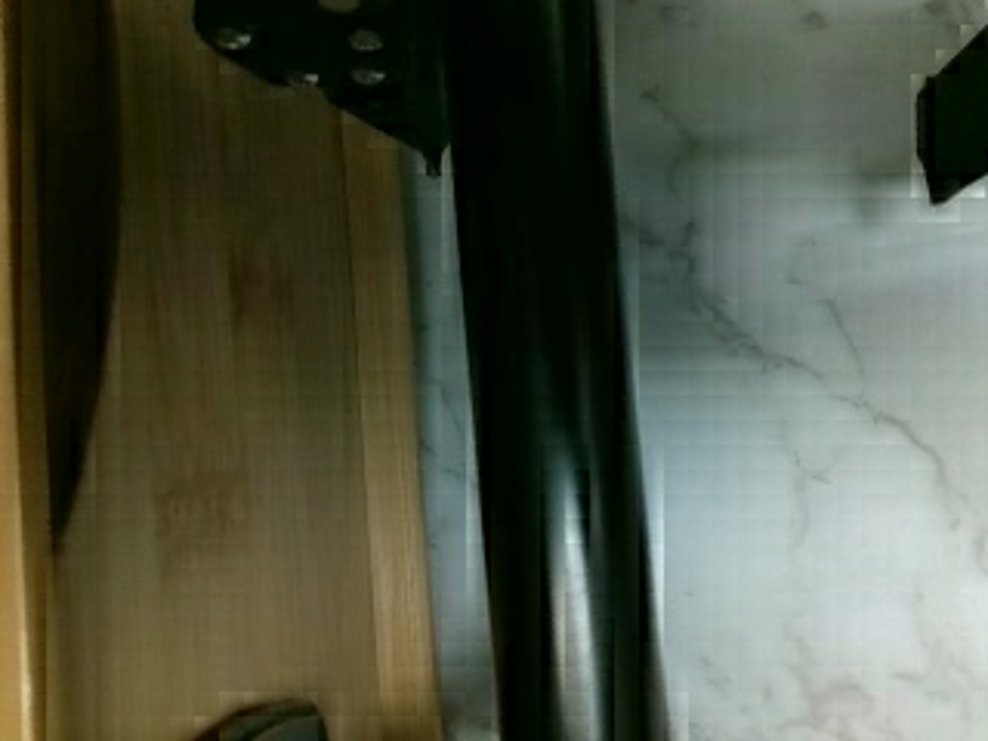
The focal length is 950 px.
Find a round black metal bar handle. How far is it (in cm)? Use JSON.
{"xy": [581, 693], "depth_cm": 11.6}
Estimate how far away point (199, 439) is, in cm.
13.2
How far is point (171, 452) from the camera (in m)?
0.126
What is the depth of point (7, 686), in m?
0.087
